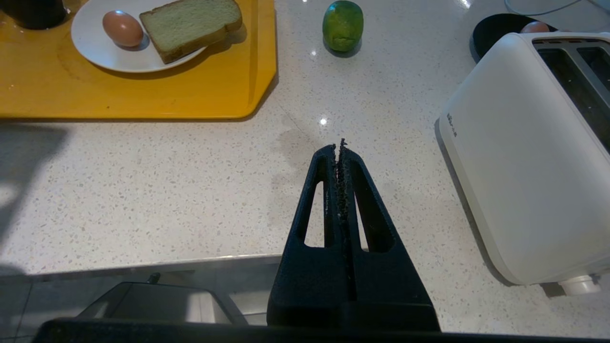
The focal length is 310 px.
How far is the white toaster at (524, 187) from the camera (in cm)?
29.9
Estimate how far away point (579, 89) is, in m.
0.268
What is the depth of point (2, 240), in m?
0.304
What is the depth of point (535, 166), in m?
0.268
